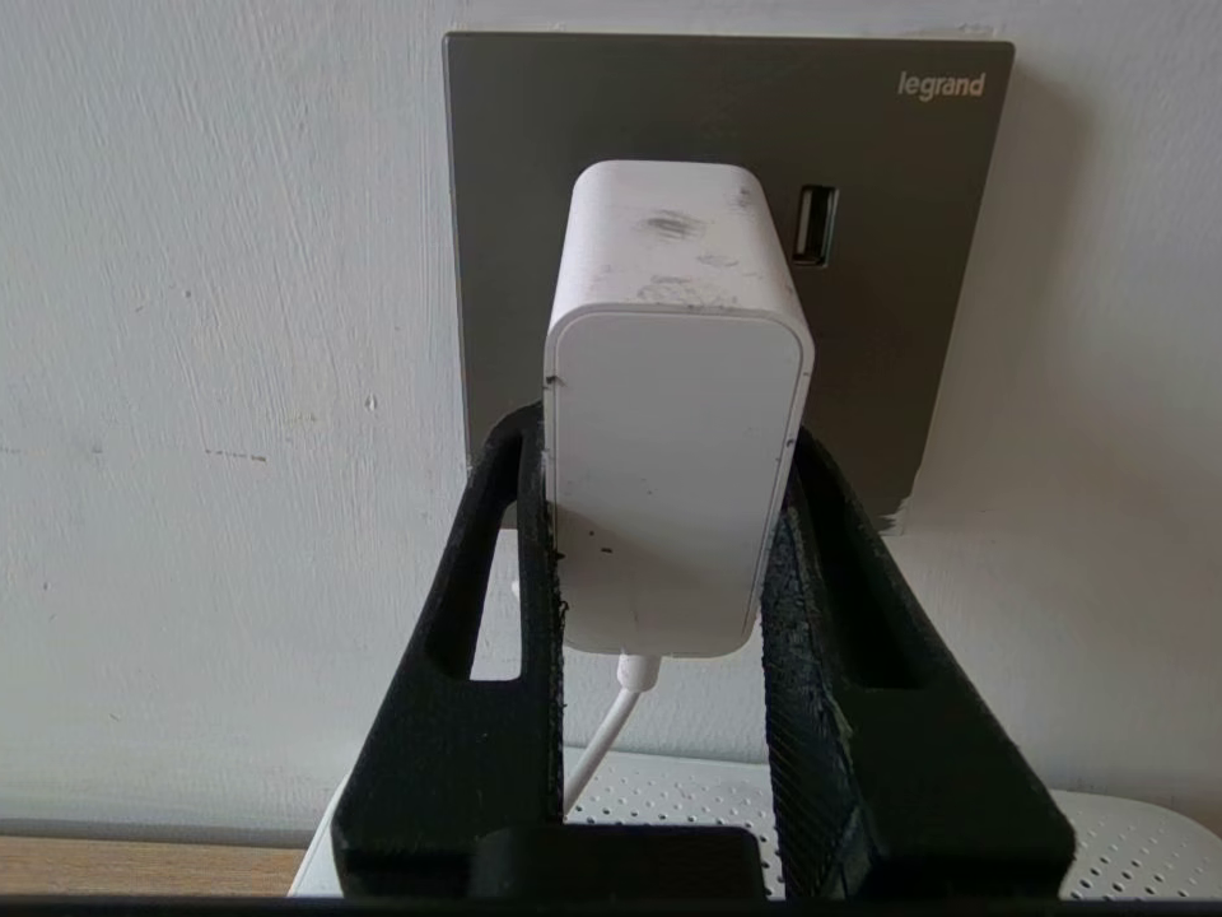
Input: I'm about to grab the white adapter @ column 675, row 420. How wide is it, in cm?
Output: around 3.1cm
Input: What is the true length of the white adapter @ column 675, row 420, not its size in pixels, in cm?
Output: around 7.4cm
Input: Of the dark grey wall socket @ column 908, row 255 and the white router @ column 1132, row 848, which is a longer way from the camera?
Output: the white router
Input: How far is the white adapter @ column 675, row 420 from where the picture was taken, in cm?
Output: around 10.0cm
